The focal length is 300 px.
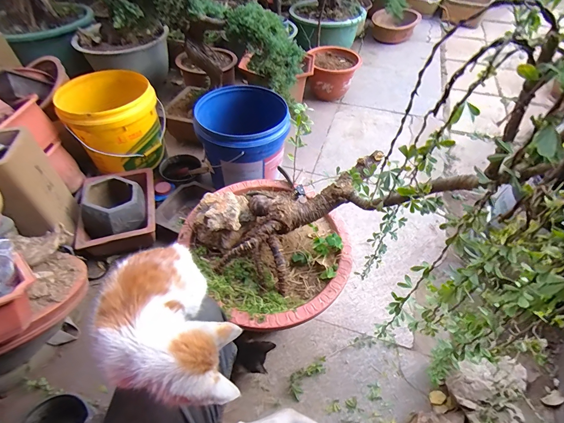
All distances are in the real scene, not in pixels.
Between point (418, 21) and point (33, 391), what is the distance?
275.9 centimetres

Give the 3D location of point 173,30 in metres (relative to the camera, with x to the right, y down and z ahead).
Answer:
(-0.631, -1.052, 1.738)

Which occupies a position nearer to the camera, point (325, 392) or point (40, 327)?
point (40, 327)

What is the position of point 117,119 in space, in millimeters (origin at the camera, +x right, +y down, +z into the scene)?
(-552, -310, 1005)

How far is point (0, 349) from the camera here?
0.57 metres

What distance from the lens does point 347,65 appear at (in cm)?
156.9

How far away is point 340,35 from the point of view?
1.72m

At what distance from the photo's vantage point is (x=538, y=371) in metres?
0.90

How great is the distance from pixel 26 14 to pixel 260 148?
2.30 m

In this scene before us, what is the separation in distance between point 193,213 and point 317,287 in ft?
1.23

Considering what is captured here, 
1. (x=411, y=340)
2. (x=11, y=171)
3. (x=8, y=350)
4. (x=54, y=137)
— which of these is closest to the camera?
(x=8, y=350)

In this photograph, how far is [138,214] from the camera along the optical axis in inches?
38.24

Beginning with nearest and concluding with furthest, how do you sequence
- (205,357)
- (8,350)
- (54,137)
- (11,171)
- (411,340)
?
(205,357) → (8,350) → (11,171) → (411,340) → (54,137)

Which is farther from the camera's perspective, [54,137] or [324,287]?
[54,137]

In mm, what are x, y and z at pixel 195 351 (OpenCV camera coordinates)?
(-92, 148, 317)

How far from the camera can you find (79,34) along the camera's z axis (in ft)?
5.45

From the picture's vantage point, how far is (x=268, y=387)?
2.578ft

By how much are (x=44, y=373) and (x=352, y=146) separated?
1.40 m

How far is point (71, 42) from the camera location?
5.072ft

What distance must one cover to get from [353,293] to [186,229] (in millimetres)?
561

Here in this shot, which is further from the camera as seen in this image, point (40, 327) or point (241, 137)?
point (241, 137)

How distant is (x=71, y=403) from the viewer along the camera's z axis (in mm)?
676

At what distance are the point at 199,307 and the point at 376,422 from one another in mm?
597
